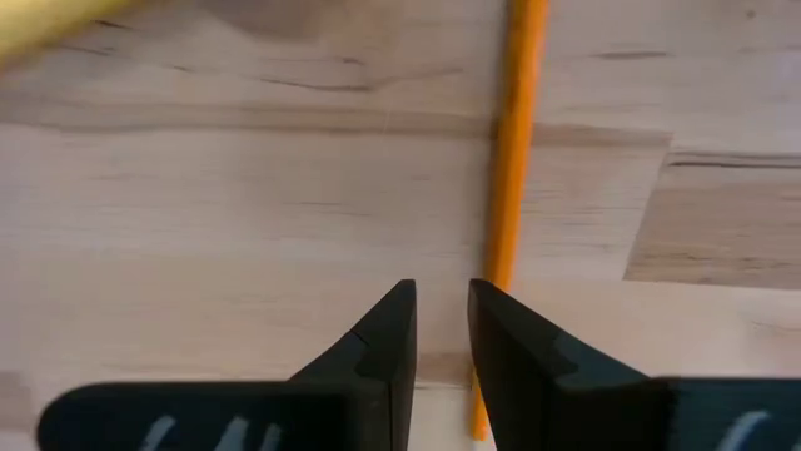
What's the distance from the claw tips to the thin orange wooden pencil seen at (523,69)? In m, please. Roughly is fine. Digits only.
0.06
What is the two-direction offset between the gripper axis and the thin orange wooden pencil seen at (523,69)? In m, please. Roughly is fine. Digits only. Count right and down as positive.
(0.02, -0.06)
